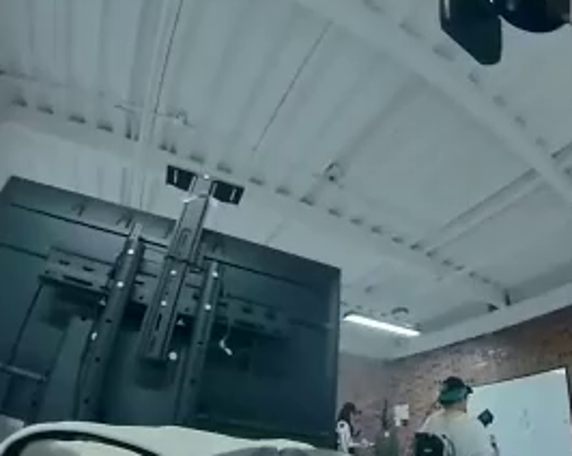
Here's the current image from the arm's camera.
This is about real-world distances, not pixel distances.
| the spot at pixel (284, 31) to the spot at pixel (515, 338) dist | 13.5 ft |
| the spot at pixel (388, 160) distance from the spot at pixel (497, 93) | 3.0 ft |
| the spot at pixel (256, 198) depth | 9.0 ft |
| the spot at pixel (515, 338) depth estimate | 11.2 ft |
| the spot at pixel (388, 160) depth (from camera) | 8.1 ft |
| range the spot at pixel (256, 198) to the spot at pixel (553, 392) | 11.2 ft |
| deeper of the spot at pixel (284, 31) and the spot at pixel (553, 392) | The spot at pixel (553, 392) |
